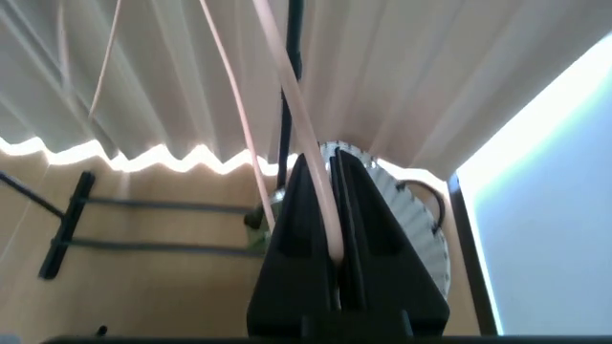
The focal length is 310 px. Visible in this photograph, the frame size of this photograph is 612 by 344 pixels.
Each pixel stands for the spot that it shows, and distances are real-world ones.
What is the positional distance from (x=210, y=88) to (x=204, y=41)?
0.157m

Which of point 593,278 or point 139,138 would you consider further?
point 139,138

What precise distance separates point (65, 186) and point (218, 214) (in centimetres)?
54.4

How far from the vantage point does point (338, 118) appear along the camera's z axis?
106.7cm

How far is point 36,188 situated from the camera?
1.056 m

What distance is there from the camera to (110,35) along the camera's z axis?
0.684 meters

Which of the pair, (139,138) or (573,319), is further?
(139,138)

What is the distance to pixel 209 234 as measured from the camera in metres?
1.059

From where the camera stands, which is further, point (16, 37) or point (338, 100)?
point (338, 100)

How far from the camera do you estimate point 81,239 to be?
101.1 centimetres

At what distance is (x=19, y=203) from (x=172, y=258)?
55.3cm

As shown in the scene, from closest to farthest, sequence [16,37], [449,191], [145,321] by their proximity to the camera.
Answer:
[16,37], [145,321], [449,191]

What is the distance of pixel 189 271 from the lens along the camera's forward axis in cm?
100.0

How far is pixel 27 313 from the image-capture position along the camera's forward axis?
35.60 inches

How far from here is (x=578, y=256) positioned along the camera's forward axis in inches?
29.14

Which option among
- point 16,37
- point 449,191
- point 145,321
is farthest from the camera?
point 449,191

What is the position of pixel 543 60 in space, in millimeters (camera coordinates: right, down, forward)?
(578, -270, 744)

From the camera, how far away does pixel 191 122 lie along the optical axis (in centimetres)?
103.7

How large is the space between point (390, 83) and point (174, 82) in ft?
2.079

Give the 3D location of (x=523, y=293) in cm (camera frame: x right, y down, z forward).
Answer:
(63.6, 35.2, 89.4)

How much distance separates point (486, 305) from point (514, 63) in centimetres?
75.1

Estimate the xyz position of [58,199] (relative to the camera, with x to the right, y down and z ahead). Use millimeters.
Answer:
(-841, 92, 1057)

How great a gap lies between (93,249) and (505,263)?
1308mm
